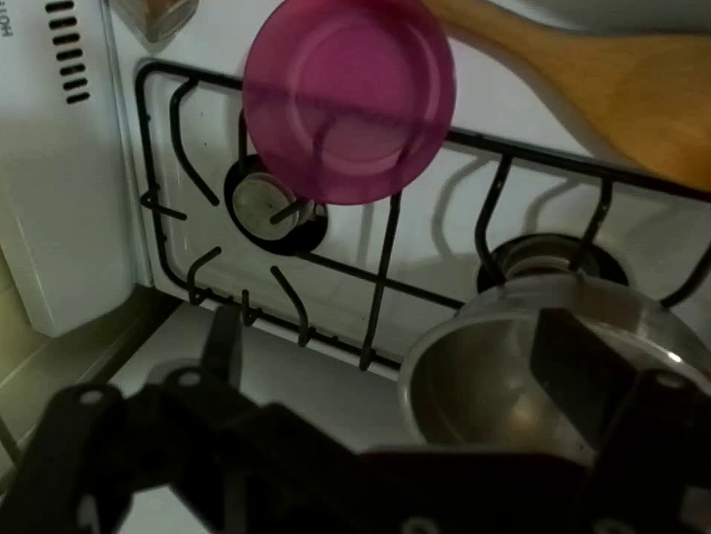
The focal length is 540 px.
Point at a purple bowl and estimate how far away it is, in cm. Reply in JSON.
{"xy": [354, 104], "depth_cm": 35.7}
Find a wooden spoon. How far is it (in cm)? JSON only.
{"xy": [620, 81], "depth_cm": 27.2}
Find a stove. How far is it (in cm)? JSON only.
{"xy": [390, 320], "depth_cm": 45.7}
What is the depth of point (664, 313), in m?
0.27
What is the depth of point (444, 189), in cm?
36.9
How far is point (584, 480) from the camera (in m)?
0.08
